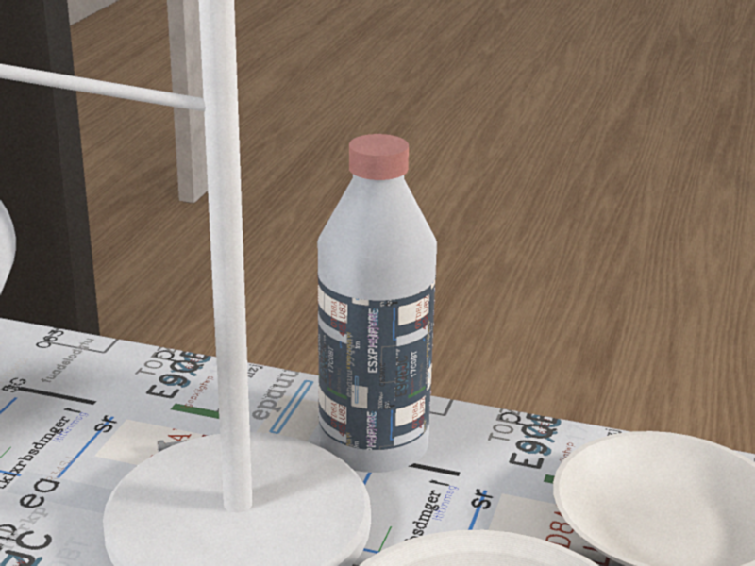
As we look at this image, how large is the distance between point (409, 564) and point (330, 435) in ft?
0.382

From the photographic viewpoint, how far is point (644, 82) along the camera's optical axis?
3196 millimetres

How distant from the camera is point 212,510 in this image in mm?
644

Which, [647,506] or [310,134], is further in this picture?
[310,134]

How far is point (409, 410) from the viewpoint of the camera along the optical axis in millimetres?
687

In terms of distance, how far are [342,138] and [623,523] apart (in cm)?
221.9

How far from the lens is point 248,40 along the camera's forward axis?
346.2 centimetres

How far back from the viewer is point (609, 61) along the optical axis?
3.342 meters

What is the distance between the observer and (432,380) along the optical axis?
6.322 ft

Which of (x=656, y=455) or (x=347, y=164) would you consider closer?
(x=656, y=455)

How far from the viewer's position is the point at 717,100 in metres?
3.084

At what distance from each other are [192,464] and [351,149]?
0.620 ft

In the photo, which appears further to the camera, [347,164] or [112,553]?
[347,164]

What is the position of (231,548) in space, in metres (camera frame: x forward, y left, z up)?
(0.618, 0.071, -0.129)

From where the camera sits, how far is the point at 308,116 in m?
2.939

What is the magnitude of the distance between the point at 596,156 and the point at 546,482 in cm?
212.6

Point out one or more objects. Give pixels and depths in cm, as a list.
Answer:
- bottle (376, 314): 65.2 cm

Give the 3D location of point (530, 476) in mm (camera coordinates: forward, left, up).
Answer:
(697, -84, -106)
